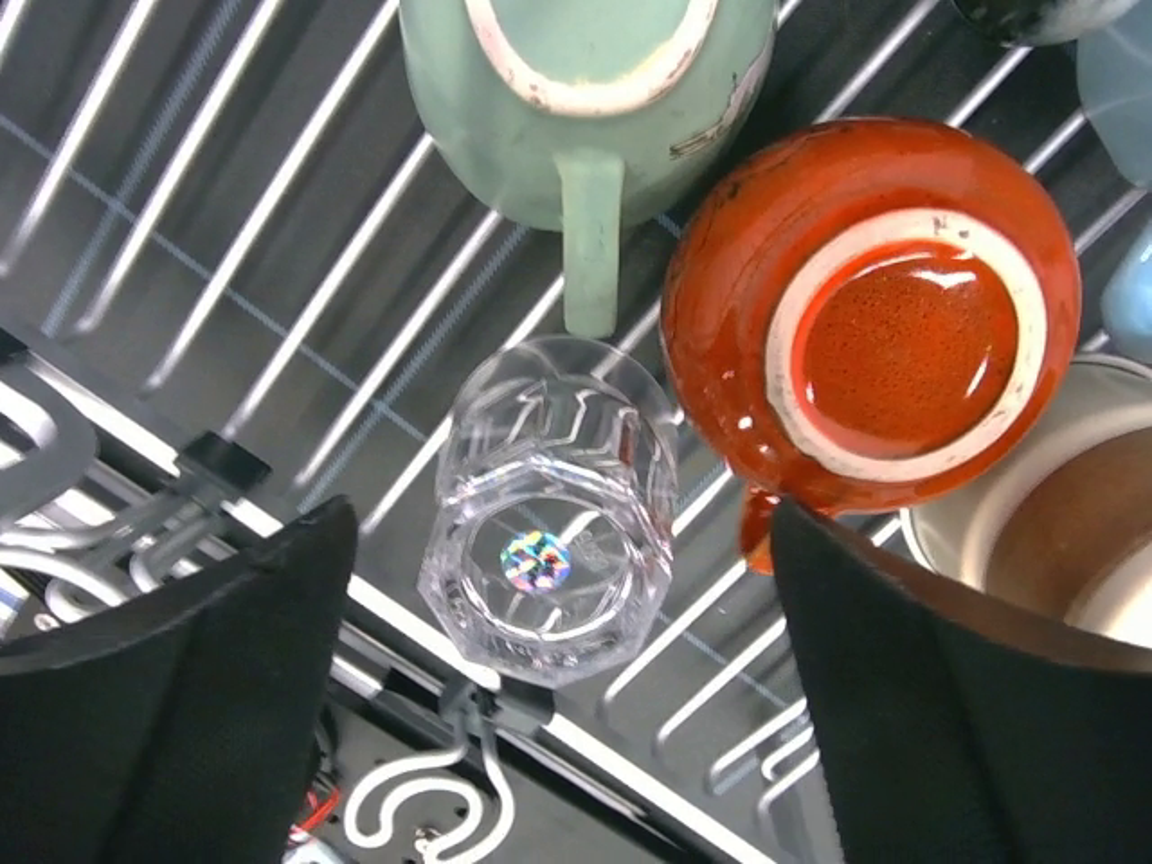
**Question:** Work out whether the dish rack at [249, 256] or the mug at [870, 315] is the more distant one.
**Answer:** dish rack

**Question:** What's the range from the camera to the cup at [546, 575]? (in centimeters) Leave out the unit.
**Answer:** 13.5

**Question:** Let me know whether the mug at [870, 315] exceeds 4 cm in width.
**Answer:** Yep.

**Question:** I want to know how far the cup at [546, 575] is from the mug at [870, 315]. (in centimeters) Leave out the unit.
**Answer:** 7.6

